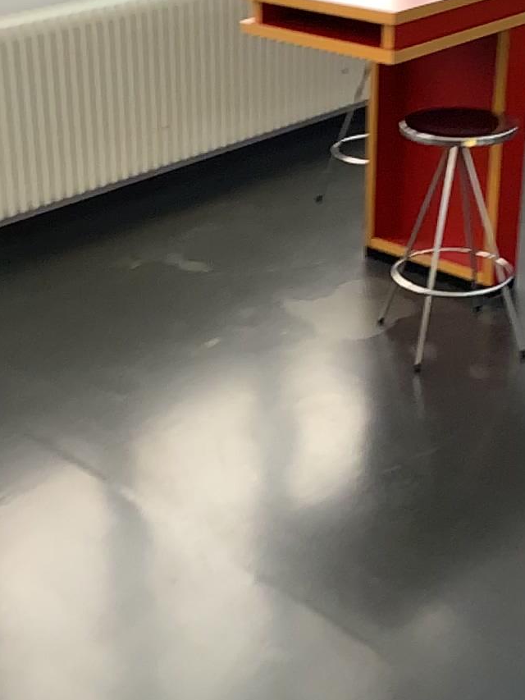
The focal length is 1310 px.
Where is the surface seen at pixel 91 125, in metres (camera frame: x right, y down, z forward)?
(-0.55, -0.73, 4.19)

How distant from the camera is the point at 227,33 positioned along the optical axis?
4.42 metres

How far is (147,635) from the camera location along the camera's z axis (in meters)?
2.39

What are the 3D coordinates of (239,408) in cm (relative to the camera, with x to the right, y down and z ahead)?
(-6, 14, 315)

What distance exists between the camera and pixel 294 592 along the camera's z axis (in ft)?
8.22

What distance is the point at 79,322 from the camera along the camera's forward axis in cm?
358

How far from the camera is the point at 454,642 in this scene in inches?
93.4

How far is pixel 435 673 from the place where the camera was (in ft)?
7.54

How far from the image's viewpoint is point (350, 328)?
354cm

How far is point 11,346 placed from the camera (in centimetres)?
345

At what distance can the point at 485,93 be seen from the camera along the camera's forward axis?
3472mm

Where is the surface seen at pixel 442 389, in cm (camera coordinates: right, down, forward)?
(44, 10, 322)
